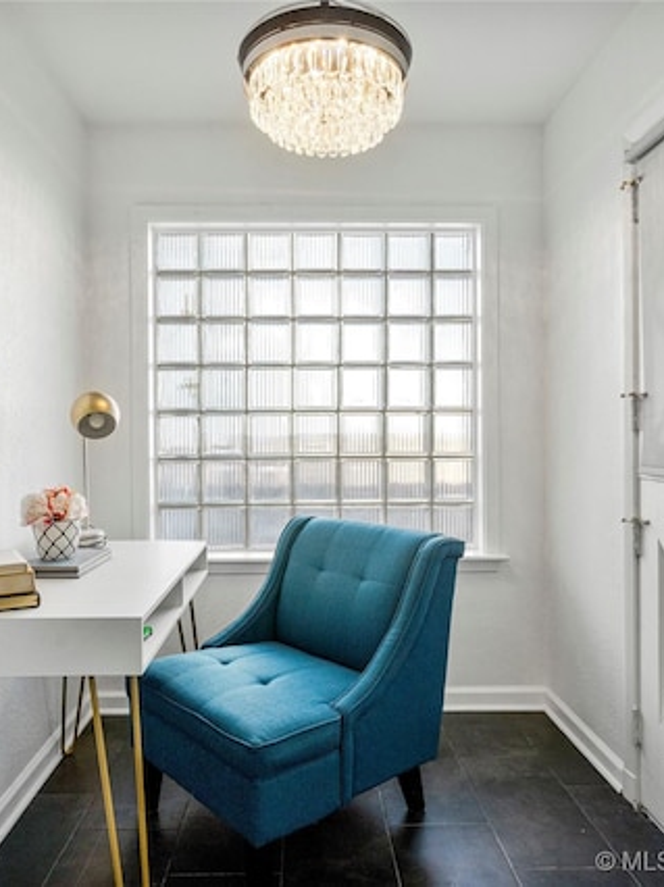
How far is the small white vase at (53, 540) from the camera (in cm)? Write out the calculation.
Opposite edges: (32, 531), (80, 531)
True size ≈ 13.7 cm
Size in the image = 80 - 32 = 48 px
Focal length ≈ 630 px
Distance from the camera = focal length * true size / size in the image = 630 * 13.7 / 48 = 179.8 cm
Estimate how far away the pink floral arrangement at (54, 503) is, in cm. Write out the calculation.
Opposite edges: (20, 510), (87, 505)
True size ≈ 19.8 cm
Size in the image = sqrt((87 - 20)^2 + (510 - 505)^2) = 67 px
Distance from the camera = focal length * true size / size in the image = 630 * 19.8 / 67 = 186.2 cm
